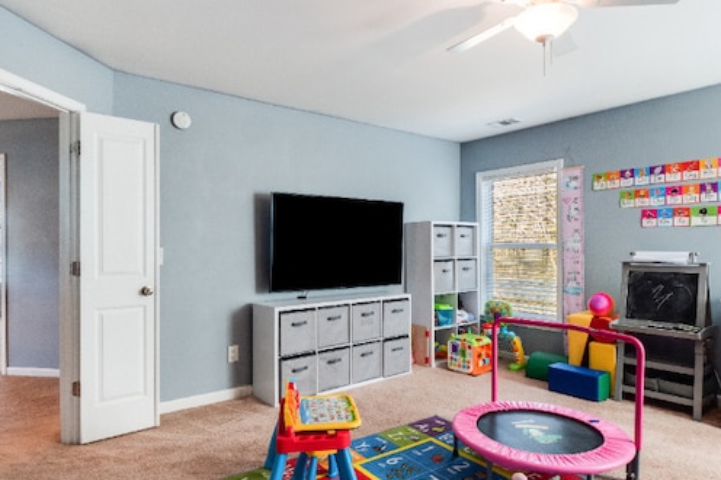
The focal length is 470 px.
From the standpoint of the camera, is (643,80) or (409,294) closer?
(643,80)

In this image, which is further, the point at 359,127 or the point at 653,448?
the point at 359,127

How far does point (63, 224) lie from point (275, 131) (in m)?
1.82

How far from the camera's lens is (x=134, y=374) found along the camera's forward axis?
3.14 meters

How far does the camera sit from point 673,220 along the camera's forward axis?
391 cm

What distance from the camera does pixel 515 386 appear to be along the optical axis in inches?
164

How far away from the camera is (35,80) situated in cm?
261

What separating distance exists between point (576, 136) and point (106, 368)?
14.6ft

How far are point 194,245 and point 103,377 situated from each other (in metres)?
1.11

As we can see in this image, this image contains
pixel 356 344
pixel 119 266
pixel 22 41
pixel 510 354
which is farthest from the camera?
pixel 510 354

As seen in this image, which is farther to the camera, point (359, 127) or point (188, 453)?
point (359, 127)

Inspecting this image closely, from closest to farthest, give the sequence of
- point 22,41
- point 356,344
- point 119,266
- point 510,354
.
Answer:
point 22,41 < point 119,266 < point 356,344 < point 510,354

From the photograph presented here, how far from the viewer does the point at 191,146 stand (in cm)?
363

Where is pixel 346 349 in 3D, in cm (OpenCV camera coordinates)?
(-12, 94, 406)

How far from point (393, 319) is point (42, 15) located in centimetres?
340

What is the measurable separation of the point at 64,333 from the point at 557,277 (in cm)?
423

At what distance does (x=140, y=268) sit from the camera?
124 inches

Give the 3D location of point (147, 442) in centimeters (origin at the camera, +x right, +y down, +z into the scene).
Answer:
(-135, 128, 300)

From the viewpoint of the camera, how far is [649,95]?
3907 millimetres

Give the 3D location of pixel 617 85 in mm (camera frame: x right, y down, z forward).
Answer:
(2001, -1210, 3650)

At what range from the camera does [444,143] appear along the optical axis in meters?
5.55

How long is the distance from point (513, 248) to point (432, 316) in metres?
1.25

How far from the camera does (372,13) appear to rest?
2482mm
